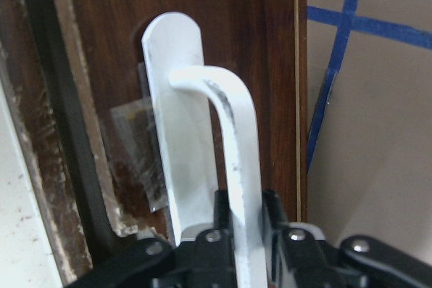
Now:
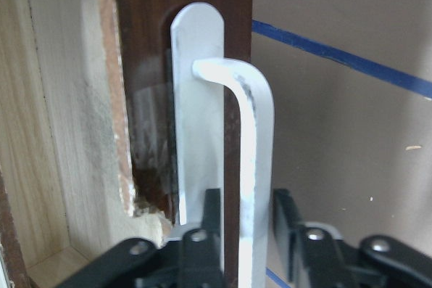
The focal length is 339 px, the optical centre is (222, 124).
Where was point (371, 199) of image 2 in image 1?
out of view
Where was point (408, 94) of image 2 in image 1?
out of view
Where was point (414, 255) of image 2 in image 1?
on the gripper
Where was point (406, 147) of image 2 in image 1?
out of view
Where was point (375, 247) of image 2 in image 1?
on the gripper
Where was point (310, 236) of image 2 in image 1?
on the gripper
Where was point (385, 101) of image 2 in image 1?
out of view
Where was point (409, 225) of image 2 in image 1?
out of view
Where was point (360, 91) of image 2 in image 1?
out of view
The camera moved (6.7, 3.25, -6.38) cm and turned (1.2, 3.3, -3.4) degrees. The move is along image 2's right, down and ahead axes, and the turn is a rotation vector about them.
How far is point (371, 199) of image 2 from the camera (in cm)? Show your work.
Match in image 1: out of view, so can't triangulate
Depth by eye ≈ 26.3 cm
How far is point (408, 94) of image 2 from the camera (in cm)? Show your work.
Match in image 1: out of view, so can't triangulate
Depth by eye ≈ 22.6 cm
